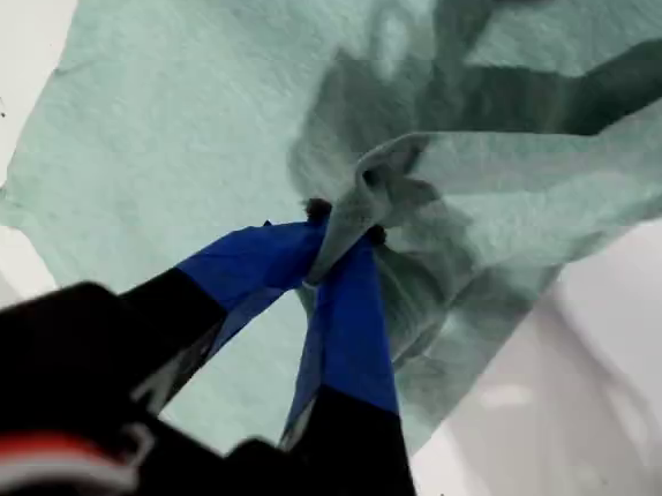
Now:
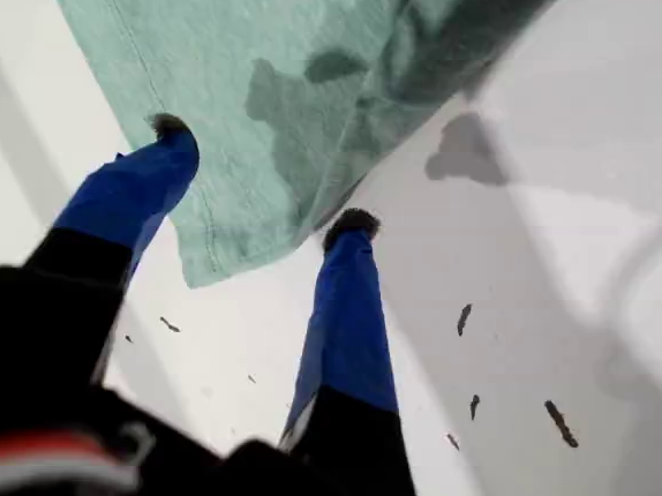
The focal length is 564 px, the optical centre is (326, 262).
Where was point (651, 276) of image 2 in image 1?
[505, 413]
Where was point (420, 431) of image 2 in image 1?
out of view
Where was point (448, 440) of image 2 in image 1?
out of view
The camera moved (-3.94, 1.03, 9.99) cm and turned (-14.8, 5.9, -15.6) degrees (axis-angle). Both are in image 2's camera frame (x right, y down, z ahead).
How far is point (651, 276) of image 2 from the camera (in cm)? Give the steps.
Same point in image 1: (505, 413)
Lens distortion: small
Without the rotation = (505, 413) rotated by (14.8, -5.9, 15.6) degrees = (412, 296)
Parallax in x = 412 - 651 = -239 px
Pixels from centre = 412 - 326 = 86 px
Depth = (focal length * move right - pixels from centre * move ahead) / parallax = (564 * (-3.94) - 86 * 9.99) / (-239) = (-2222.16 - 859.14) / (-239) = -3081.3 / (-239) = 12.9 cm
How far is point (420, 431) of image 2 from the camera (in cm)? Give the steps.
Same point in image 1: out of view, so can't triangulate
Depth: about 19.1 cm
